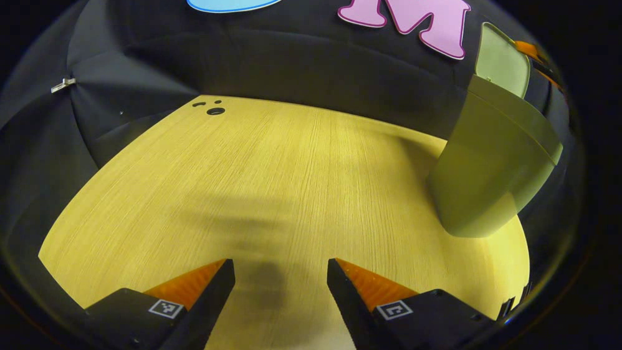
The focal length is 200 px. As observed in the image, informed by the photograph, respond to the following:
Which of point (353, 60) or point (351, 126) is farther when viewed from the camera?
point (351, 126)

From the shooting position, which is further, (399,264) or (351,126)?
(351,126)

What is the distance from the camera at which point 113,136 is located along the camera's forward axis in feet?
1.42

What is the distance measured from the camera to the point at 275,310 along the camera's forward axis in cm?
17.0

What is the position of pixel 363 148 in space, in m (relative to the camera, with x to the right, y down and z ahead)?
(0.123, -0.069, 0.454)

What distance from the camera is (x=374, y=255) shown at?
9.77 inches

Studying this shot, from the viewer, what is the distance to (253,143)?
0.40 metres

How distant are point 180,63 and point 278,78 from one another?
0.33 m

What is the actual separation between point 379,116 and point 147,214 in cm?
63.4

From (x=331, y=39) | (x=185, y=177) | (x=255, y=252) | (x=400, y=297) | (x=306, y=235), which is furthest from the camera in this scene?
(x=331, y=39)

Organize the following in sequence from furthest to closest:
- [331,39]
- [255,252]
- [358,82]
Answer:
1. [358,82]
2. [331,39]
3. [255,252]

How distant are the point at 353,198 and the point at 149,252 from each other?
1.069 ft

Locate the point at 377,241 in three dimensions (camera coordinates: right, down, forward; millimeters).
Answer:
(101, 108, 268)

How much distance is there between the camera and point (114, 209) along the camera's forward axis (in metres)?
0.20

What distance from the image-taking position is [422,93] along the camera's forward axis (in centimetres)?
46.4

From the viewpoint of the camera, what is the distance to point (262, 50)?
0.42m

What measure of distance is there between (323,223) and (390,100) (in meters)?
0.45

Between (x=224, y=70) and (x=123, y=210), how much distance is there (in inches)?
19.46

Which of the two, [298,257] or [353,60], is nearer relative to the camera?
[298,257]

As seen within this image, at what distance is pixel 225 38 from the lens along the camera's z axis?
1.251 ft

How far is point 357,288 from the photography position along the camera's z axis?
0.10m

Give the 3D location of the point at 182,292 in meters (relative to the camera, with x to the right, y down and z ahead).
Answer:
(-0.068, 0.076, 0.077)

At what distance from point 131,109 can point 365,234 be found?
0.79m
